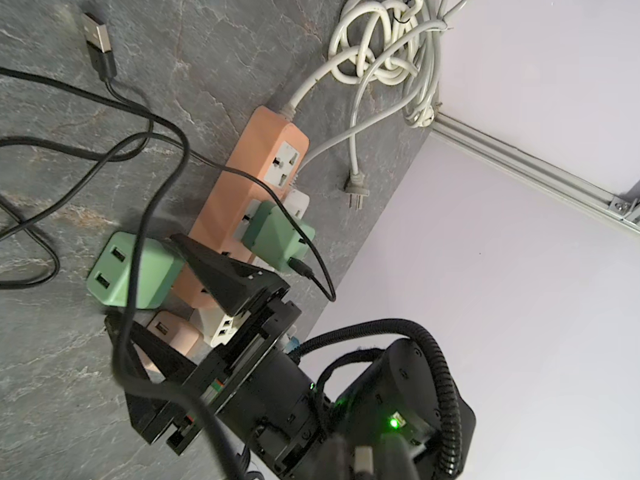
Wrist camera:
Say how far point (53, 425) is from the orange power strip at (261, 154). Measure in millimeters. about 241 millimeters
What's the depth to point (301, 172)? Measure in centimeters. about 44.0 centimeters
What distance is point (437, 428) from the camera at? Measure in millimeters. about 199 millimeters
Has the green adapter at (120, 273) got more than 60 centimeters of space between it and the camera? no
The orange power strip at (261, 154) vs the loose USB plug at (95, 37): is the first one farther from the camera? yes
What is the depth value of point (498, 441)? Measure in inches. about 27.1 inches
